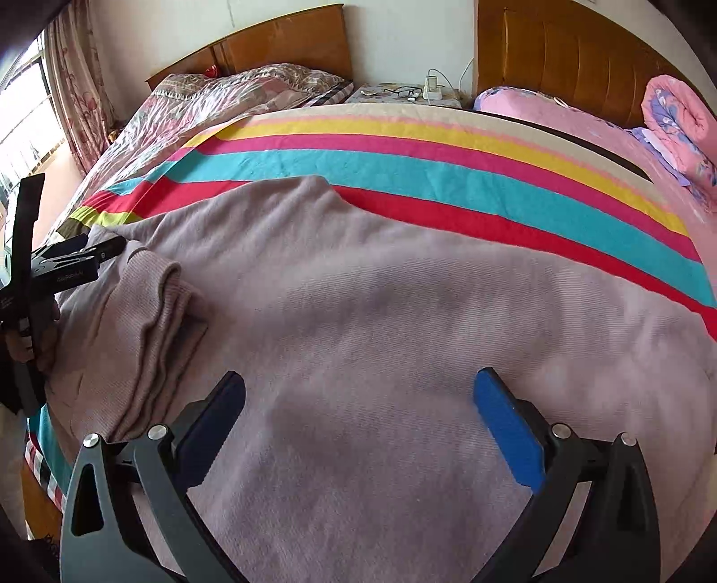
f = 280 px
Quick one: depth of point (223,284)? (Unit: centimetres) That's 15.9 centimetres.
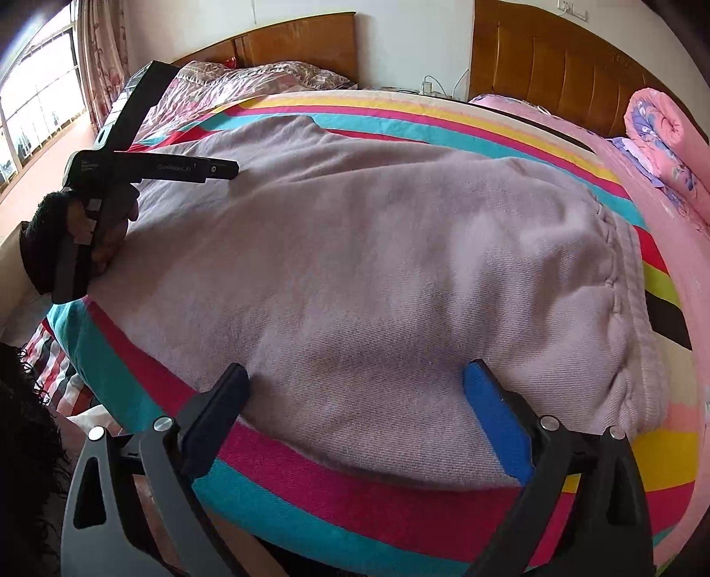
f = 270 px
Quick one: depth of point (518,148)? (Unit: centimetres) That's 26.8 centimetres.
